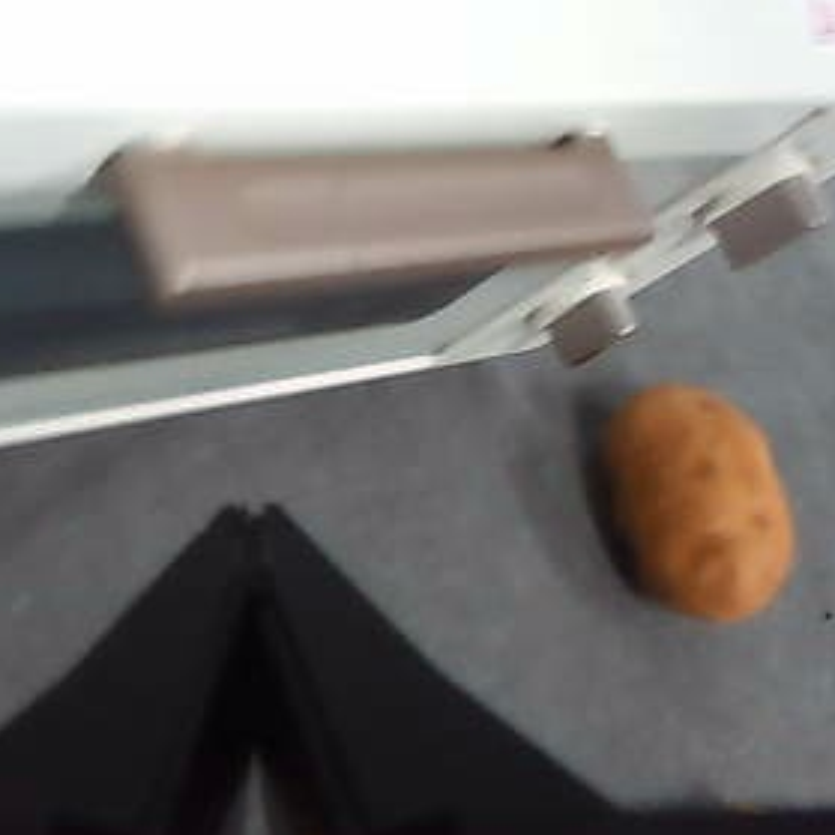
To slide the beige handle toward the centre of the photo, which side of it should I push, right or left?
left
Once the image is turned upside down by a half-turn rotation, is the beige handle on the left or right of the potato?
right
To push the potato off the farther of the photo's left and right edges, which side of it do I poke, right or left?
right
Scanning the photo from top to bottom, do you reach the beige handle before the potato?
yes
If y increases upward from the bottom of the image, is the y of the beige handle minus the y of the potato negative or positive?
positive
